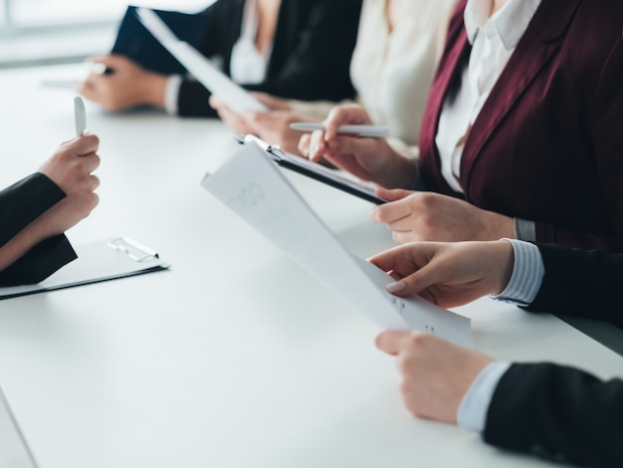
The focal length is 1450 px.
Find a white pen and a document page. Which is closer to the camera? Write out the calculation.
White pen: pixel (344, 129), depth: about 204.2 cm
Document page: pixel (321, 245), depth: about 137.5 cm
Depths: 137.5 < 204.2
Closer to the camera: document page
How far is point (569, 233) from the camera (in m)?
1.794
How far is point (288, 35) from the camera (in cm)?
263.8
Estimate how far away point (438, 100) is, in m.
2.021
